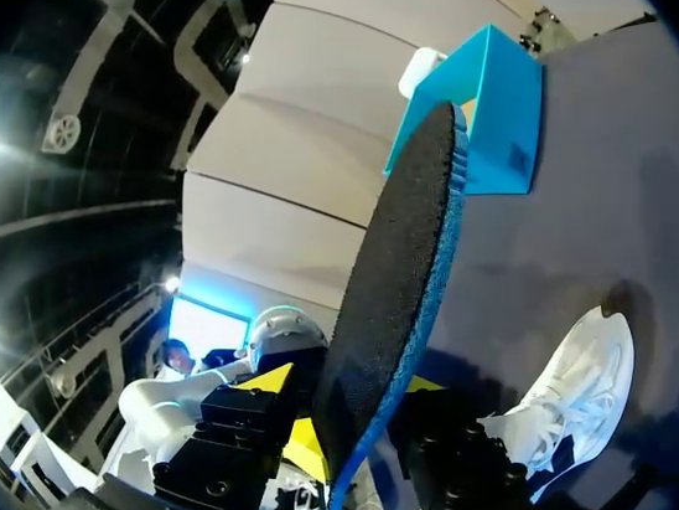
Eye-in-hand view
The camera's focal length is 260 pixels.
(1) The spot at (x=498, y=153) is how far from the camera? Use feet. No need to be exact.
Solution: 1 foot
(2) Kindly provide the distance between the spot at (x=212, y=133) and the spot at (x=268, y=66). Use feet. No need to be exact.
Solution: 2 feet
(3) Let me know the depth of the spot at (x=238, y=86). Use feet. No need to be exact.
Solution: 5 feet
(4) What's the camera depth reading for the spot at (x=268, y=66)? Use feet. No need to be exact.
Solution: 5 feet
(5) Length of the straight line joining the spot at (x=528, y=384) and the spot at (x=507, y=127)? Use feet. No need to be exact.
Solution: 1 foot
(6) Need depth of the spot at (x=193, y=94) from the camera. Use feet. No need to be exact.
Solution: 14 feet
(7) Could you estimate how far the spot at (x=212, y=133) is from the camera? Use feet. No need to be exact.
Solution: 5 feet
